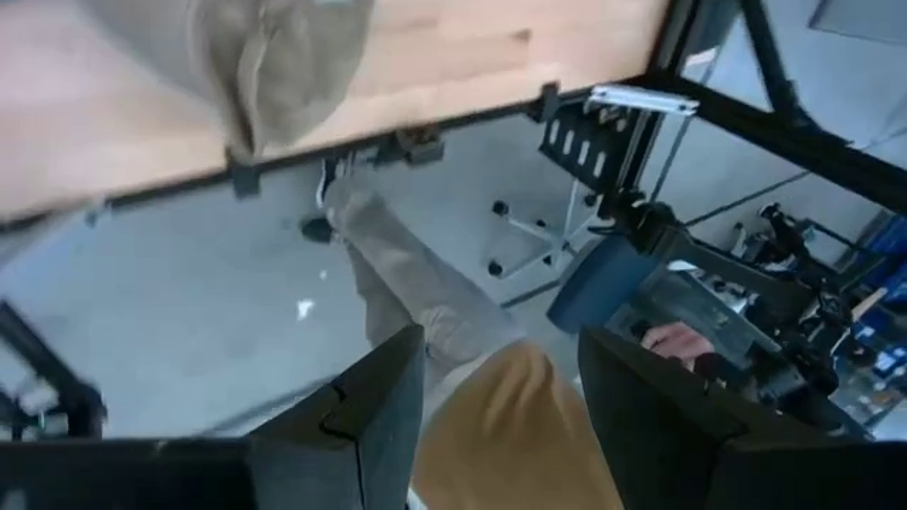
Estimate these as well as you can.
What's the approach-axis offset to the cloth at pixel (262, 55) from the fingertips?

approx. 0.335 m

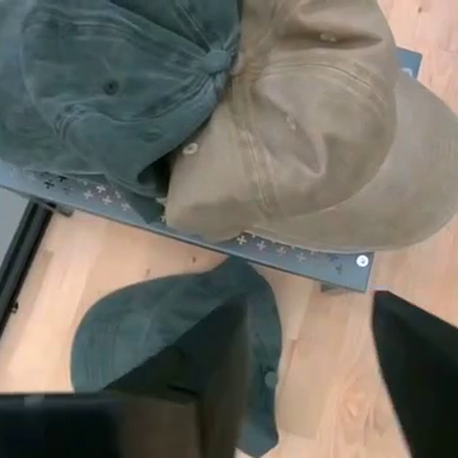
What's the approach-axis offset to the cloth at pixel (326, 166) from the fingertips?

approx. 0.116 m

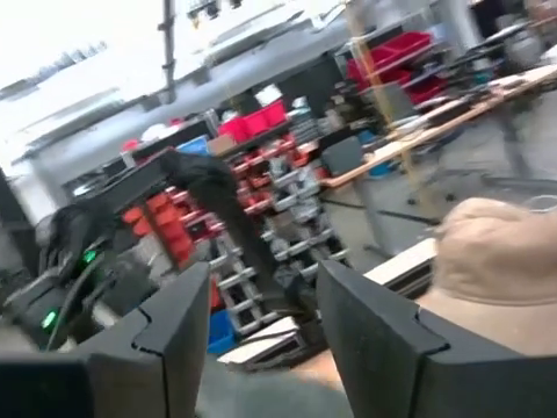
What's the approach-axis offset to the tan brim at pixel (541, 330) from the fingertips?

approx. 0.118 m

